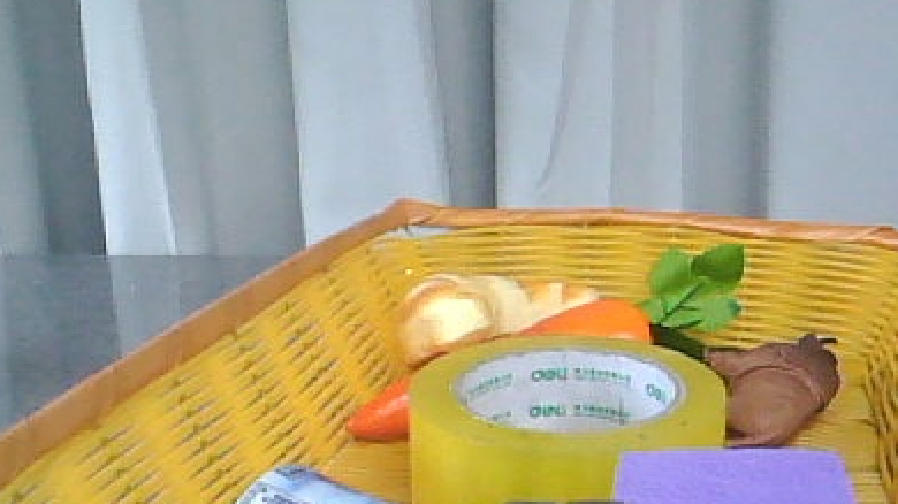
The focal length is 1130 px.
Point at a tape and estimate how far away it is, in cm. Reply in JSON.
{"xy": [622, 403], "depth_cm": 42.1}
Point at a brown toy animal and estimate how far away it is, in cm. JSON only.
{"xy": [781, 383], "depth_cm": 46.0}
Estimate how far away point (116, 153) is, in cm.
75.1
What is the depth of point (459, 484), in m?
0.351
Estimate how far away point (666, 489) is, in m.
0.283
